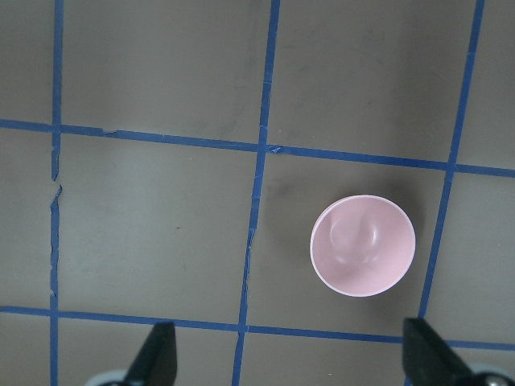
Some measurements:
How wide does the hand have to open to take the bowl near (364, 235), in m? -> 0.117 meters, roughly.
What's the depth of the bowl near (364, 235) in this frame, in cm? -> The depth is 47.3 centimeters.
